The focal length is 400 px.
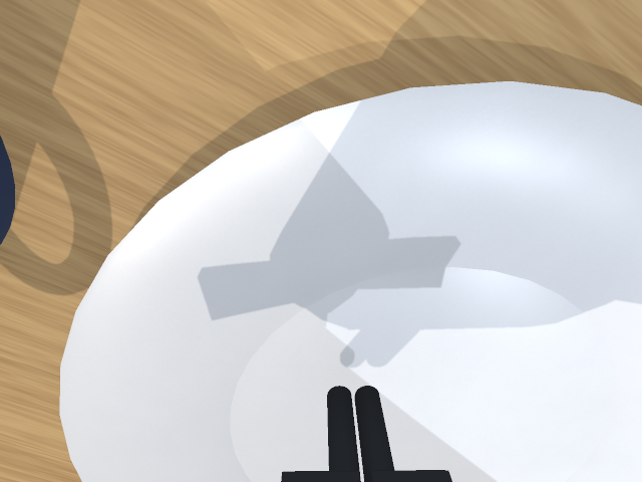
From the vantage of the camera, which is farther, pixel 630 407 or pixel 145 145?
pixel 630 407

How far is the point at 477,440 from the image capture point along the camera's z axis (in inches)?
6.10

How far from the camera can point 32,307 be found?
0.128 m

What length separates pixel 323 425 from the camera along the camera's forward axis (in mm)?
149

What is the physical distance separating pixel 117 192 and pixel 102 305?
1.25 inches

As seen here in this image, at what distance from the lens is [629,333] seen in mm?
130

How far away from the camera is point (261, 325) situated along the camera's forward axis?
12.6 centimetres

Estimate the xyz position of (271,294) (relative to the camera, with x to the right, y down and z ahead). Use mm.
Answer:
(-15, 16, 119)

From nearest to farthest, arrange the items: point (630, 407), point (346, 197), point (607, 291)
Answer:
point (346, 197), point (607, 291), point (630, 407)

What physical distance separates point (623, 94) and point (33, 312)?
0.183m

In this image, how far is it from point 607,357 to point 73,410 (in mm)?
179

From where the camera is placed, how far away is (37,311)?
0.424 ft

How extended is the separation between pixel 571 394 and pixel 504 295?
0.179 ft

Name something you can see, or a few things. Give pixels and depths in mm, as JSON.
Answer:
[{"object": "plate", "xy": [382, 286], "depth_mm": 123}]

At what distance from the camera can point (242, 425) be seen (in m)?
0.149

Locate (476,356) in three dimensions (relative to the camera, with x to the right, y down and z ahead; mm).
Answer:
(53, 39, 136)

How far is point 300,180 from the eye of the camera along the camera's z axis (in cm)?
9.8

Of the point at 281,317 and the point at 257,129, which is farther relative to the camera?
the point at 281,317
